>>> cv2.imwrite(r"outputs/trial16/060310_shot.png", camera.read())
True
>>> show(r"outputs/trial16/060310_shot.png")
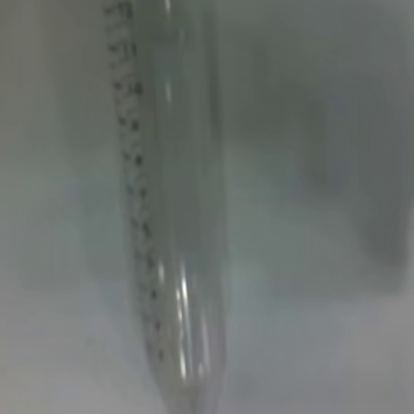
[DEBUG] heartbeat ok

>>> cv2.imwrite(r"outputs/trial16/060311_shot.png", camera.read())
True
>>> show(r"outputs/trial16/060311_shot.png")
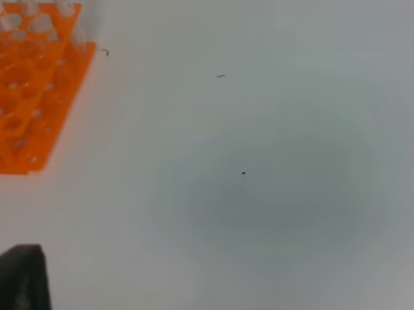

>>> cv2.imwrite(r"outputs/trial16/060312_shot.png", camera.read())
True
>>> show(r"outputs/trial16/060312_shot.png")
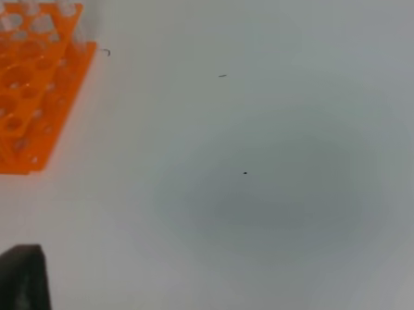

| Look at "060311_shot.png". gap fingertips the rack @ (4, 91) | 420 millimeters |
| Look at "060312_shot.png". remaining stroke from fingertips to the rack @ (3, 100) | 357 millimeters |
